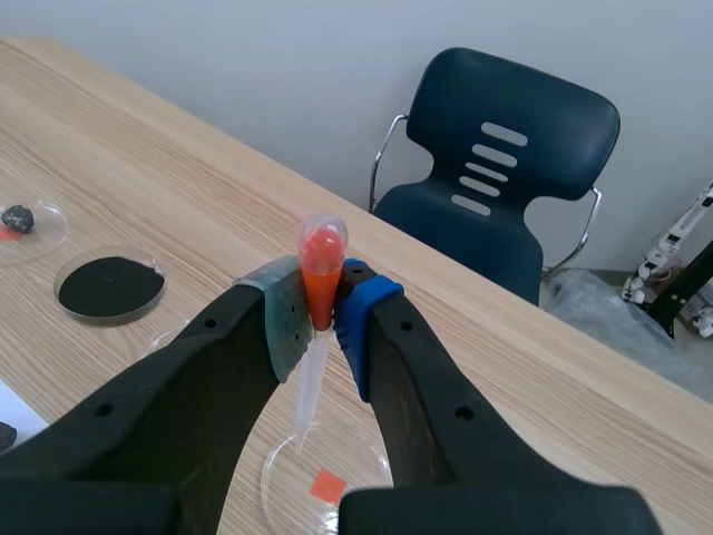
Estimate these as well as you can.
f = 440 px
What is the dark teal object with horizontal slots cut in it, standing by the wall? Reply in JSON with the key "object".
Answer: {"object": "chair"}
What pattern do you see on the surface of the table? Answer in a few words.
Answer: Light wood grain
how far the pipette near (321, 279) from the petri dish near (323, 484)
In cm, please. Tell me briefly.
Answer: Around 25.8cm, point to point.
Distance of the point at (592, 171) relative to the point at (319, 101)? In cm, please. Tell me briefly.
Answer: The distance is about 63.5cm.
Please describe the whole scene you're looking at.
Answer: A black gripper holds a small dropper with a clear bulb and an orange section above a wooden table. Several clear round dishes sit on the table, one holding a black material and another a dark rock. Behind the table are a chair, a pale wall, and some clear plastic sheeting near white and black equipment on the right.
